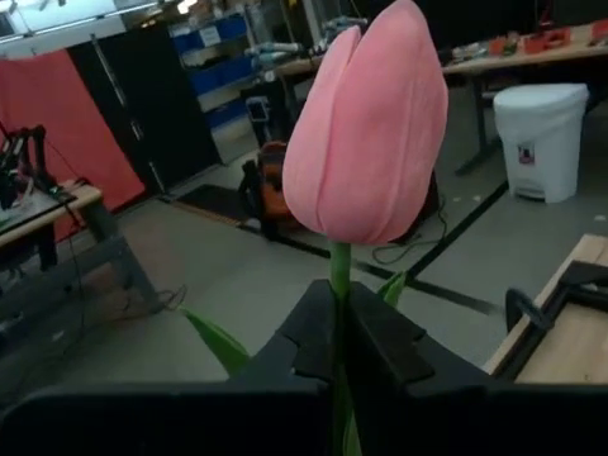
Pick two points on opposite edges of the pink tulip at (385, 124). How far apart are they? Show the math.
Actual span ≈ 3.1 cm
Endpoints: (308, 99), (441, 143)
Apparent span = √((441 − 308)² + (143 − 99)²) = 140 px
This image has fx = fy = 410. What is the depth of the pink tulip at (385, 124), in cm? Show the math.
Distance = focal length × actual span / apparent span = 410 × 3.1 / 140 = 9.1 cm
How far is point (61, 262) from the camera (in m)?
2.290
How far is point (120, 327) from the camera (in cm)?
251.0
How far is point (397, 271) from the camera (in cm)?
217.7
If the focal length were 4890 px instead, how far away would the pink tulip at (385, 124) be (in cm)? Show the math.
Distance = focal length × actual span / apparent span = 4890 × 3.1 / 140 = 108.3 cm
